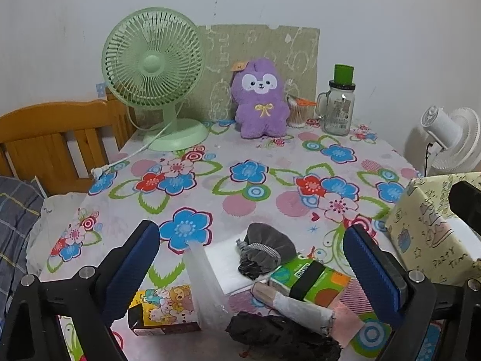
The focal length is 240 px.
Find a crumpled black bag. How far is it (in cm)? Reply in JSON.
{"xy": [286, 339], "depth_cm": 15.7}
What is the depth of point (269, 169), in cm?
46.6
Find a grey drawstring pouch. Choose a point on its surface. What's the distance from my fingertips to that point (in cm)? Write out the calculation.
Where the fingertips would meet: pixel (249, 218), depth ≈ 13.1 cm
Grey drawstring pouch: pixel (264, 244), depth ≈ 24.2 cm
Ahead = object depth − fingertip depth = 24.2 − 13.1 = 11.1 cm
Right of the fingertips ≈ 1.6 cm
Down from the fingertips ≈ 5.9 cm
Distance = √(ahead² + right² + down²) = √(11.1² + 1.6² + 5.9²) = 12.7 cm
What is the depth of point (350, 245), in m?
0.099
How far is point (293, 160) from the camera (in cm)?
50.3
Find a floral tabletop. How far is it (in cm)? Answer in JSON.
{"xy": [248, 165], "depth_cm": 48.4}
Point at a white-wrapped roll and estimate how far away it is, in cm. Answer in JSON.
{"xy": [302, 308], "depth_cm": 18.1}
